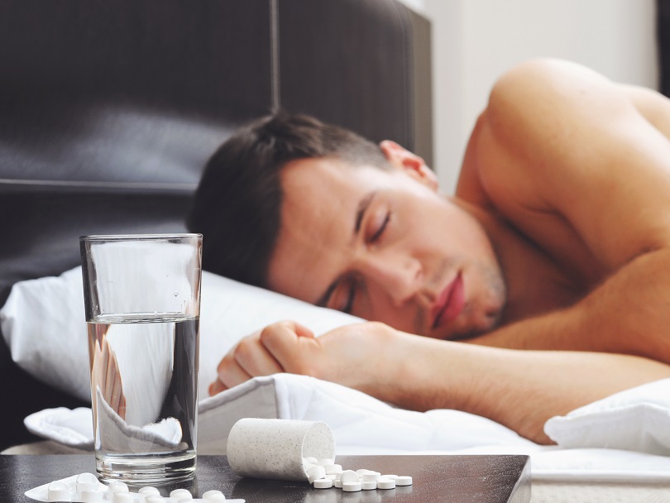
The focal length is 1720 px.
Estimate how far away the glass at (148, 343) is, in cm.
100.1
